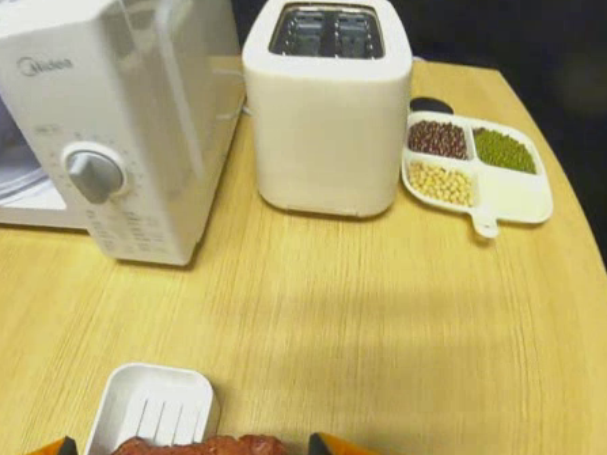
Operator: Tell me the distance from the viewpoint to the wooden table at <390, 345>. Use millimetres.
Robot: around 313 millimetres
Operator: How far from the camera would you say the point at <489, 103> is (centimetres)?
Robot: around 52.9 centimetres
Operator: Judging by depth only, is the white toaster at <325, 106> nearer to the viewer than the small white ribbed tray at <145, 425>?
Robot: no
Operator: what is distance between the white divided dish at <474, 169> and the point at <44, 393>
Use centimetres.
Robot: around 44.4 centimetres
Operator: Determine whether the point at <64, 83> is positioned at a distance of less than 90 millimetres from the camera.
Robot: no
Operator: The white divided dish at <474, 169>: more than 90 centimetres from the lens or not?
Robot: no
